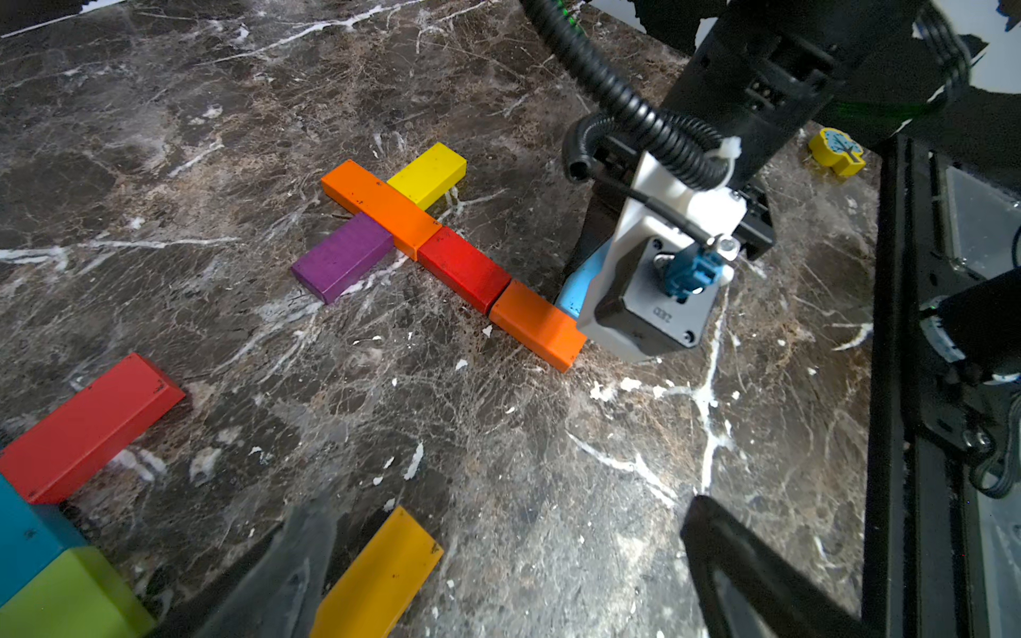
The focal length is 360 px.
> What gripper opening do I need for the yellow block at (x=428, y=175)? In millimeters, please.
34 mm.
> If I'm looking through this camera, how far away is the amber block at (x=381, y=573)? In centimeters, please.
16 cm.
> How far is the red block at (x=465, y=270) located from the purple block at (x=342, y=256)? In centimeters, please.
8 cm.
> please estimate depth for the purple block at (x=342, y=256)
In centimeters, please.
23 cm.
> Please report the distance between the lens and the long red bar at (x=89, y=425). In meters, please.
0.17 m.
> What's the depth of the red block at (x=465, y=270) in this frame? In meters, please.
0.24 m.
